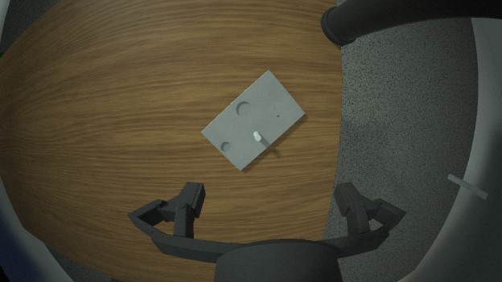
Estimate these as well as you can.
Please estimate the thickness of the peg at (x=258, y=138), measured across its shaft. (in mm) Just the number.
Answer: 11
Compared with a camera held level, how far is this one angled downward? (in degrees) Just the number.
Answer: 74
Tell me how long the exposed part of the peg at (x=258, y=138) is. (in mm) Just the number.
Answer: 30
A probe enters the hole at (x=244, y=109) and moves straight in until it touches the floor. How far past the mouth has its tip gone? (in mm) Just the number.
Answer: 4
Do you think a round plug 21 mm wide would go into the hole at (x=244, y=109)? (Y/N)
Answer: Y.
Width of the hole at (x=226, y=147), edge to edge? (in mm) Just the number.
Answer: 21
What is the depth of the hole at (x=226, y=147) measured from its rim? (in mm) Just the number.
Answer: 4
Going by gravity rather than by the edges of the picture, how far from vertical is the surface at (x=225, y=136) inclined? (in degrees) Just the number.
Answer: 90
